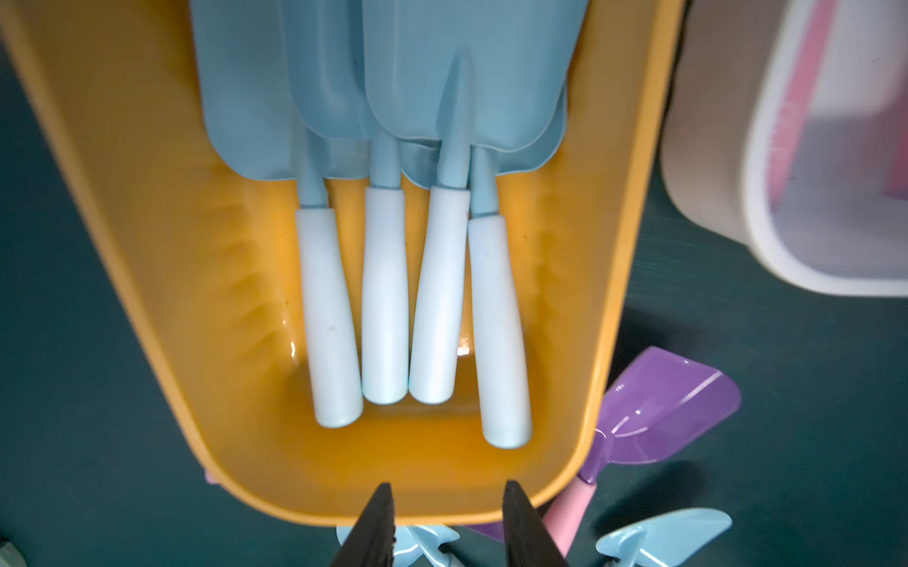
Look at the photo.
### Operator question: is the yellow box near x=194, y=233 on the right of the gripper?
No

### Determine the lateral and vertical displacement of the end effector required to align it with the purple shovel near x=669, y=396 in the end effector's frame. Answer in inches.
Right 5.1 in, down 1.7 in

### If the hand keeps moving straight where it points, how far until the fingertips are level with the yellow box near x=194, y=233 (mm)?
63 mm

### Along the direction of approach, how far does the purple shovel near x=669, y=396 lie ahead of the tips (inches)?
3.1 in

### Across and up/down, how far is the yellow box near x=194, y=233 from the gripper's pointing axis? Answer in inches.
Left 4.1 in, up 2.1 in

